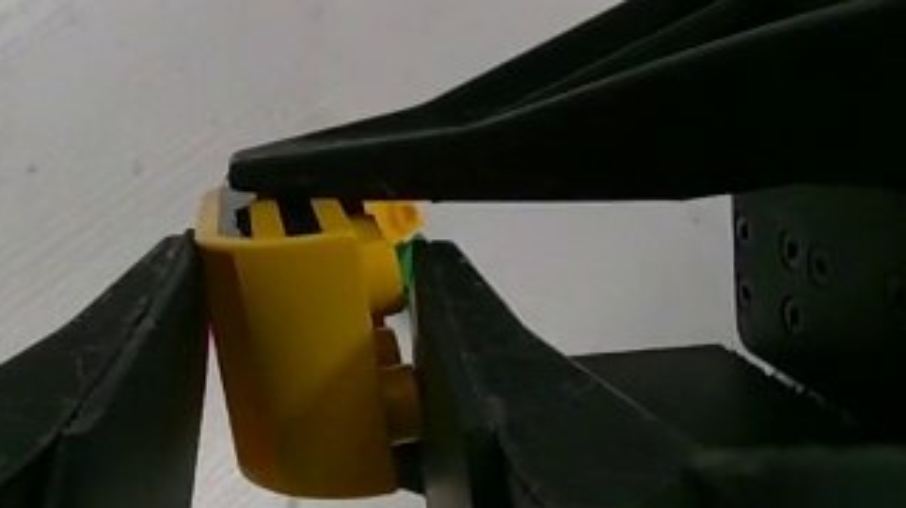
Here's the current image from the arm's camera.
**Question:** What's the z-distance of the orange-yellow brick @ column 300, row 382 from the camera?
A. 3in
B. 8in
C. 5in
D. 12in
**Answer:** C

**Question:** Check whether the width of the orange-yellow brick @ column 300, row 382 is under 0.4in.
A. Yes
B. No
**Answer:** B

